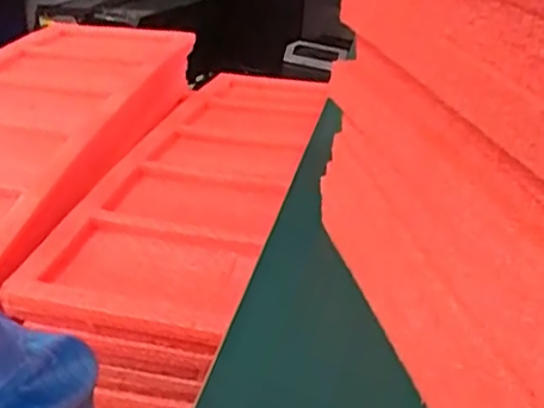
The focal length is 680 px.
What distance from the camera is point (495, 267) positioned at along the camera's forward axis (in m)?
0.272

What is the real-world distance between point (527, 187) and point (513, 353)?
0.064 metres

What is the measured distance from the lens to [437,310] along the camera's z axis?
0.324 metres

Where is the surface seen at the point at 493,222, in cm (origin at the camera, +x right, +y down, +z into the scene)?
(9.1, 0.8, 27.7)

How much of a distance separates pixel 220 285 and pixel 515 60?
0.343m

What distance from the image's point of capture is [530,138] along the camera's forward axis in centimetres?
24.0

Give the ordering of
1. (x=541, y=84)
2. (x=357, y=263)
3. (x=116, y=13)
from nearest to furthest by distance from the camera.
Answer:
(x=541, y=84) < (x=357, y=263) < (x=116, y=13)

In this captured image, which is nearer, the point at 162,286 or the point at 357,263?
the point at 357,263

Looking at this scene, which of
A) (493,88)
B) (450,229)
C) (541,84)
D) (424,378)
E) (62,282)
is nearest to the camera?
(541,84)

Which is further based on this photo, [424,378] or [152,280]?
[152,280]

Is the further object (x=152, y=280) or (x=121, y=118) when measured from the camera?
(x=121, y=118)

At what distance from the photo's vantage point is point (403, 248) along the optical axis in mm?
365

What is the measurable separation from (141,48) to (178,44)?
0.058 meters

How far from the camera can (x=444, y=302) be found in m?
0.315

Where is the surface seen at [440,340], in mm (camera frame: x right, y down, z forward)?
(81, 65, 323)

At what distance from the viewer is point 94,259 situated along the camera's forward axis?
22.05 inches

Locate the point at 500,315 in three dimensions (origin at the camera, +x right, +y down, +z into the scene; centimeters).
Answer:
(9.2, 4.5, 27.0)

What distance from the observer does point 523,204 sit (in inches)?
10.67

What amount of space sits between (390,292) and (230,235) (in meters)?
0.223

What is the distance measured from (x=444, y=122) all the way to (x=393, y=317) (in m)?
0.120

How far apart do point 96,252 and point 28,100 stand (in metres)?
0.281

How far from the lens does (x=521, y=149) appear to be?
0.248 metres

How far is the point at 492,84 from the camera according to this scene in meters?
0.275
